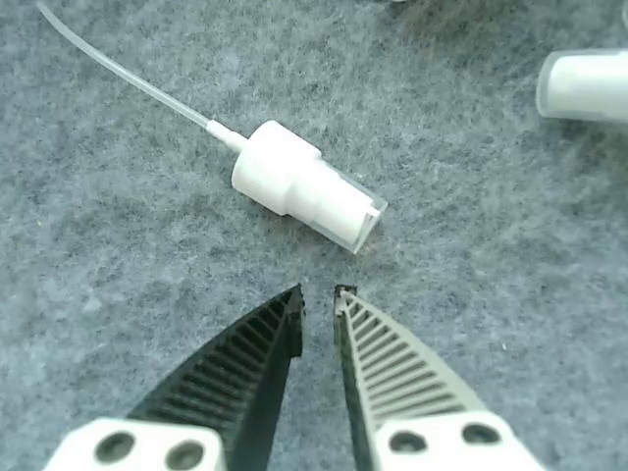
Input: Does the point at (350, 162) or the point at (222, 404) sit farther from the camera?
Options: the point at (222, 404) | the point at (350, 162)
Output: the point at (350, 162)
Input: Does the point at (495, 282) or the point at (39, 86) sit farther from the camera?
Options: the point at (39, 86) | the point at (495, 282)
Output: the point at (39, 86)
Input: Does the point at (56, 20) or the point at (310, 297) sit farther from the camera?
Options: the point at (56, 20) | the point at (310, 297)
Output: the point at (56, 20)
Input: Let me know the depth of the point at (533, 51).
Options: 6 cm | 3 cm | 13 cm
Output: 13 cm
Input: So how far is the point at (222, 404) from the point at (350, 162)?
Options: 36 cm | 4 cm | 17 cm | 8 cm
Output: 8 cm
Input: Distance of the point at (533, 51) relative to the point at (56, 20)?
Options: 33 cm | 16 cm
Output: 16 cm
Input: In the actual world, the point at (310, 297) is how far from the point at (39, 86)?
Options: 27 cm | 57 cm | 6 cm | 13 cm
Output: 13 cm
